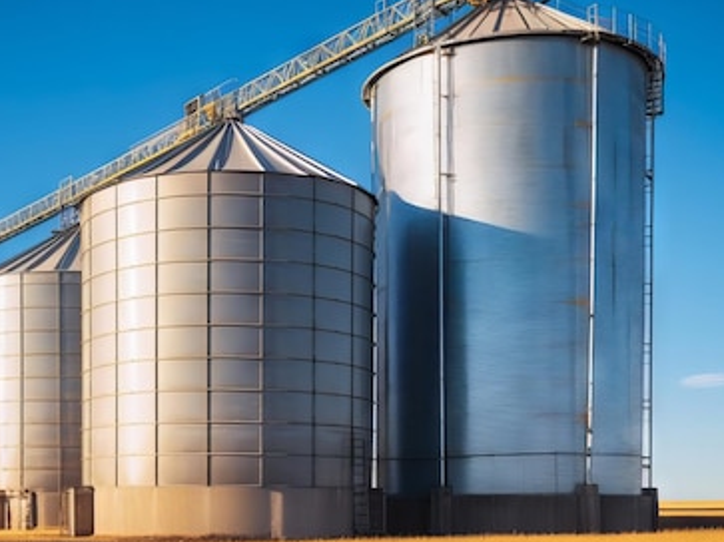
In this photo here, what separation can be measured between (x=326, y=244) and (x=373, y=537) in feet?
38.6

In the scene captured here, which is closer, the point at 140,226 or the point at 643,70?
the point at 140,226

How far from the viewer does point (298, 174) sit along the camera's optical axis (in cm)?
5098

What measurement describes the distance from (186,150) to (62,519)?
17363mm

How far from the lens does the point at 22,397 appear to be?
65845mm

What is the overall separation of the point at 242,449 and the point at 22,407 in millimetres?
21978

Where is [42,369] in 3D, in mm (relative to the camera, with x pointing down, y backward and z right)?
(5210, -65654, -16755)

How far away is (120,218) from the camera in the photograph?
51.4 m

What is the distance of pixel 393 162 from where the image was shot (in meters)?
59.7

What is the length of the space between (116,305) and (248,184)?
7.29 metres

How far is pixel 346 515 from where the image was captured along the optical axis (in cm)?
5074

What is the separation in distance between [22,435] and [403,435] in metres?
21.1

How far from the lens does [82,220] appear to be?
180 ft

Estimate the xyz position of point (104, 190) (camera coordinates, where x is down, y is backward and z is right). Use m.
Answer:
(-3.38, -52.36, -10.76)

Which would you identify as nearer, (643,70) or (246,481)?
(246,481)

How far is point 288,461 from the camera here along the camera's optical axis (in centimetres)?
4888

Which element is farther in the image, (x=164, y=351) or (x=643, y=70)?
(x=643, y=70)

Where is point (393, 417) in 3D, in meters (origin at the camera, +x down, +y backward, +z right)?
(6.71, -58.47, 1.44)

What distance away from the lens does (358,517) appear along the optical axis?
171 ft

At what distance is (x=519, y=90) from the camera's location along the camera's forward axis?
56.2 m

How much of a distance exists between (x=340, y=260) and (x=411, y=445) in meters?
10.5
